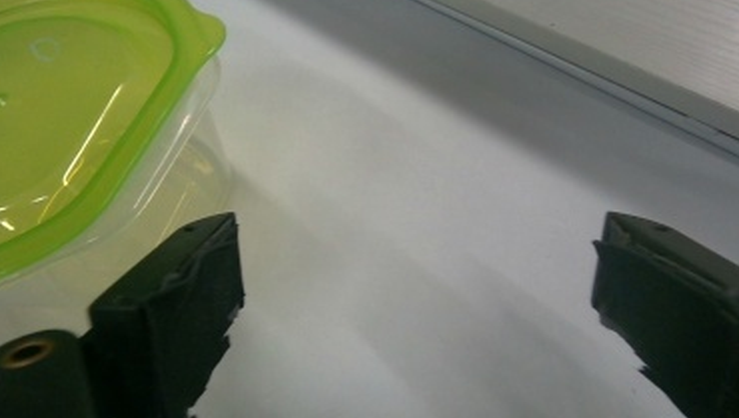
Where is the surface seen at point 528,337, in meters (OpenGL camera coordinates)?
(0.046, -0.037, -0.124)

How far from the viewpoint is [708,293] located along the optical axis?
6.4 centimetres

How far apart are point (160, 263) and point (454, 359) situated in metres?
0.085

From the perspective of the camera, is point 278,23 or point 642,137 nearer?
point 642,137

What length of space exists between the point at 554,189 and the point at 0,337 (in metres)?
0.191

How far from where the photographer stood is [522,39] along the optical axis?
0.556 ft

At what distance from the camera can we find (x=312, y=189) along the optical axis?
0.158m

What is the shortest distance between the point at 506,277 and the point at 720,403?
0.072 metres

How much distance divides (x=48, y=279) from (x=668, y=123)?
0.223 meters

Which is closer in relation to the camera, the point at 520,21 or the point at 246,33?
the point at 520,21

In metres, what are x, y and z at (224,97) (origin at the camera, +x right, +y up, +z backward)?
(-0.061, 0.048, -0.186)

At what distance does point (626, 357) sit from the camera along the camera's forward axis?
0.388 feet

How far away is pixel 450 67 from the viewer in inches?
6.98

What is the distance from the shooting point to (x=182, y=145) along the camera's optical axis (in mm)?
169

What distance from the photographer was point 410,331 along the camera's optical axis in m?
0.130

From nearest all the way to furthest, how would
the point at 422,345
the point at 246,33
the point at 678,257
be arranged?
1. the point at 678,257
2. the point at 422,345
3. the point at 246,33

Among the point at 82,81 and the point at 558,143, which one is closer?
the point at 558,143

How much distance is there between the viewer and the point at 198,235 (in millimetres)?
85

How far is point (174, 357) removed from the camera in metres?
0.069

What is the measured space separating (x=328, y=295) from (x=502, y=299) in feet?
0.177

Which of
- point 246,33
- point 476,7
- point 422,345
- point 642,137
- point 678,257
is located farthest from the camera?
point 246,33

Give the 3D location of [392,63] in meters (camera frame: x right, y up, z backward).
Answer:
(0.010, 0.062, -0.183)

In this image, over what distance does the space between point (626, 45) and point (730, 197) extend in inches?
2.43
